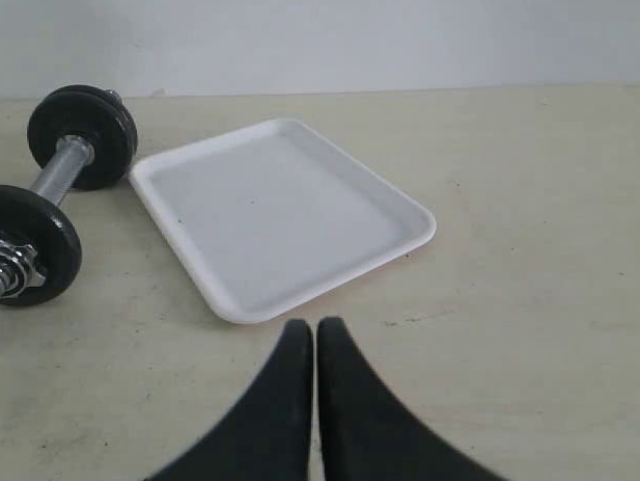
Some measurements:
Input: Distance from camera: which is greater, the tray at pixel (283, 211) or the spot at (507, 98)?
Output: The spot at (507, 98)
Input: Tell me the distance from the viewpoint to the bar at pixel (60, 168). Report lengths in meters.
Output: 0.423 m
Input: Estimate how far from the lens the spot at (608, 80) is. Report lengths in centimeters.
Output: 63.5 cm
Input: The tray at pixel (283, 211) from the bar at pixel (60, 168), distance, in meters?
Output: 0.187 m
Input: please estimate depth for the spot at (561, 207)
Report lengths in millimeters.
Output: 442 mm
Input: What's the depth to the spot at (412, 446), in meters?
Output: 0.070 m
